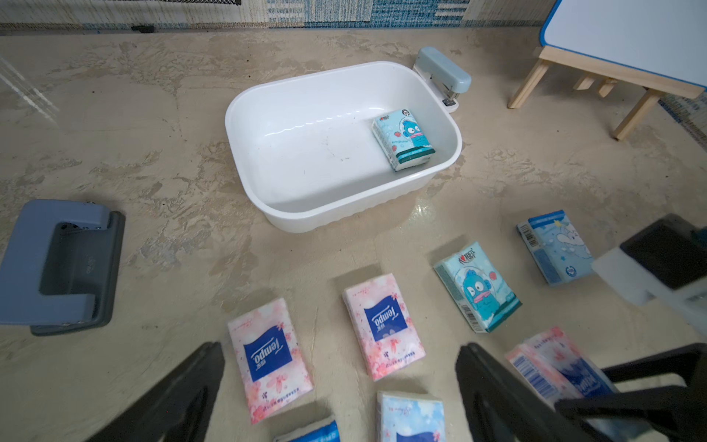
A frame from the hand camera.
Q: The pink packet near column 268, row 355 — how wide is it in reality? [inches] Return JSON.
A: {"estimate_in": 1.8}
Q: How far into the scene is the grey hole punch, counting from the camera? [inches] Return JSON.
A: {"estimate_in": 9.0}
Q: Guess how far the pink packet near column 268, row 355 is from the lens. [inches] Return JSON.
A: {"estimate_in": 7.8}
